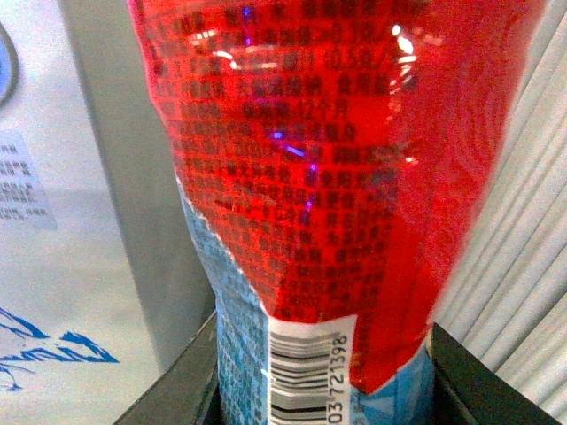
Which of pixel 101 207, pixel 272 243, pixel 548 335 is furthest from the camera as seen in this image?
pixel 548 335

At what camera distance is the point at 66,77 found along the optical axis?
17.2 centimetres

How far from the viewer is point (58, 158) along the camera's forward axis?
0.634 feet

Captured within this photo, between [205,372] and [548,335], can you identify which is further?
[548,335]

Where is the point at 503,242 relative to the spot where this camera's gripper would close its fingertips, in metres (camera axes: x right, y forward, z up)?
(0.301, 0.392, -0.013)

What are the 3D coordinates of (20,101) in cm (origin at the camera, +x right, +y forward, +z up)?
(-13.3, 17.7, 5.9)

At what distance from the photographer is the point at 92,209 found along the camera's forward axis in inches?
8.34

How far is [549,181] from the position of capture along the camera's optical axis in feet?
1.381

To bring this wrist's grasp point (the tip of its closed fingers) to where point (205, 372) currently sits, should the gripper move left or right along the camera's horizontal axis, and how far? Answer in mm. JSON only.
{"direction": "left", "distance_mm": 23}

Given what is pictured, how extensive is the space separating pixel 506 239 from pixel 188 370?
0.531m

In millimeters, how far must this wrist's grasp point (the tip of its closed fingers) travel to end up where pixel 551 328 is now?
456

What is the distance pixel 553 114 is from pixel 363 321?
1.610ft

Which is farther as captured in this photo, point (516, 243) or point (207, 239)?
point (516, 243)

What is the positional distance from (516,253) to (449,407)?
48.8 cm

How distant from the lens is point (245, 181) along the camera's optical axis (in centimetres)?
6.1

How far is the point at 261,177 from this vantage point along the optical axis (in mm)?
60

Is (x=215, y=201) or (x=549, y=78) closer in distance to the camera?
(x=215, y=201)

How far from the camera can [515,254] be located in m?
0.471

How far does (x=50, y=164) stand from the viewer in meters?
0.195

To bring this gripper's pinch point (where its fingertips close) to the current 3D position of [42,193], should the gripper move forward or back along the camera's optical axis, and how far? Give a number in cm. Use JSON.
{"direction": "forward", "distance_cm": 10.4}

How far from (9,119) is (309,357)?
20.5 cm

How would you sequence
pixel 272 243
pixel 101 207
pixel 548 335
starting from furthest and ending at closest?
pixel 548 335, pixel 101 207, pixel 272 243

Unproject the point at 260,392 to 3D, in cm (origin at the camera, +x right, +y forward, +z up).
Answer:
(-0.4, 6.1, -3.1)

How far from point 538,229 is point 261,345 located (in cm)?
49.3

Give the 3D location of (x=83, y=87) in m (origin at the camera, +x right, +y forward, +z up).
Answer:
(-0.100, 0.175, 0.065)

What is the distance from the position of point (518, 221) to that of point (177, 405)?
523mm

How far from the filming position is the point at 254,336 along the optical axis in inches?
2.40
